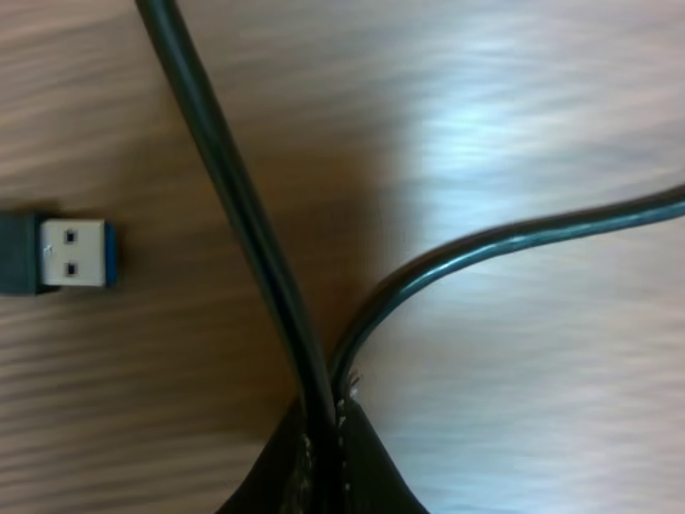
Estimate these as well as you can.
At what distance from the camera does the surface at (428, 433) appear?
About 9.9 cm.

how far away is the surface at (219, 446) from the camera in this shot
About 9.8 cm.

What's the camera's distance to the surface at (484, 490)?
About 10.2 cm.

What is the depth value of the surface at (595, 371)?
About 9.7 cm.

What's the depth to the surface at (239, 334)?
About 9.3 cm.

